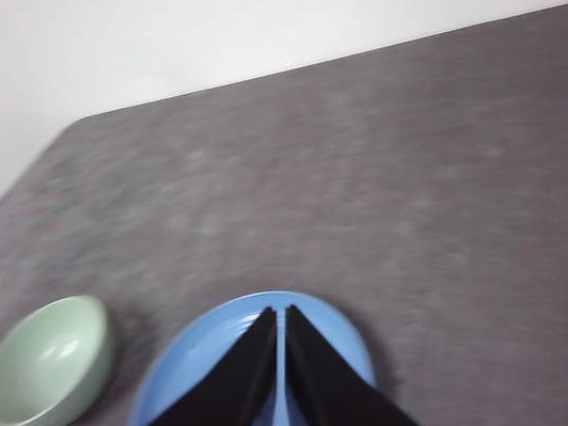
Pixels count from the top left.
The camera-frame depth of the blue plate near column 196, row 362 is 43 cm.
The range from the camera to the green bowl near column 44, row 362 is 51 cm.
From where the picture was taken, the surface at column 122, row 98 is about 95 cm away.
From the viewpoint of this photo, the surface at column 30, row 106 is 104 cm away.
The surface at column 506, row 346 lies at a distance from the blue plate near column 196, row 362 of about 25 cm.
